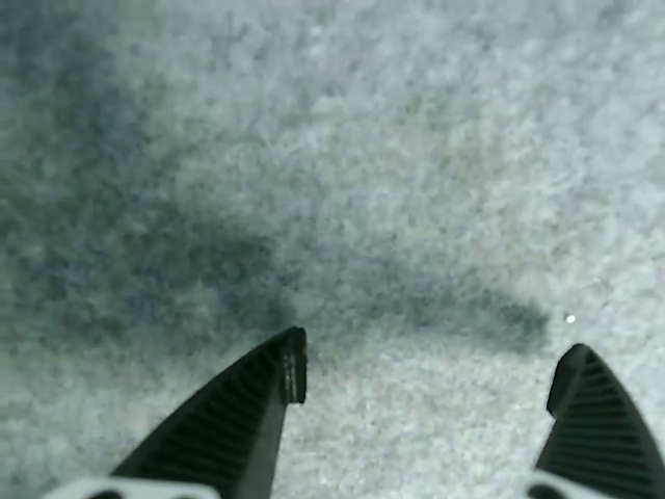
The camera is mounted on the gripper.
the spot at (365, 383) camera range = 12.5 centimetres
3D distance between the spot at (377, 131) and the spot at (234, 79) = 3.4 centimetres
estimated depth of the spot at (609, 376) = 9.8 centimetres
